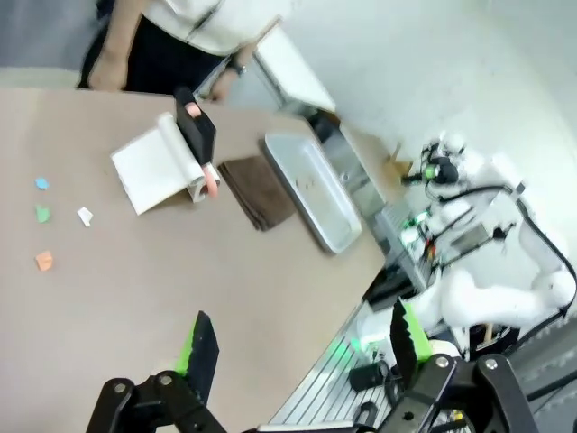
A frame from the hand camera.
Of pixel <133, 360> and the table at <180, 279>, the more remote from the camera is the table at <180, 279>.
